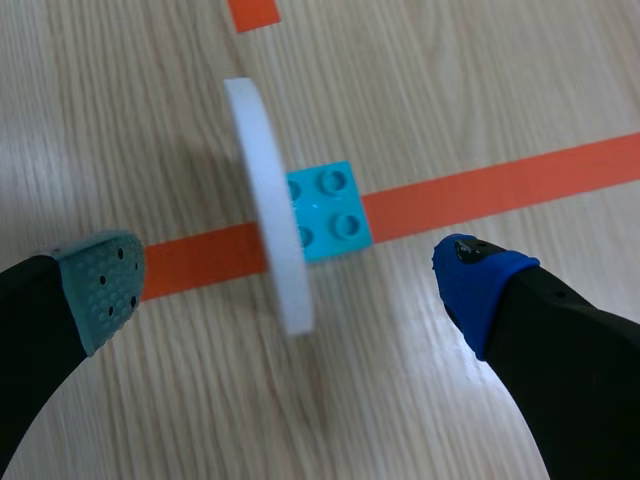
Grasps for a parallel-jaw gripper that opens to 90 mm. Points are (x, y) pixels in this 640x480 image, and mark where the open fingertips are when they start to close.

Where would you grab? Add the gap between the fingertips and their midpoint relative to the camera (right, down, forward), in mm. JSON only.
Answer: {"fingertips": [[228, 236], [329, 213]], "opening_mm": 32, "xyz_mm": [-14, -4, 120]}

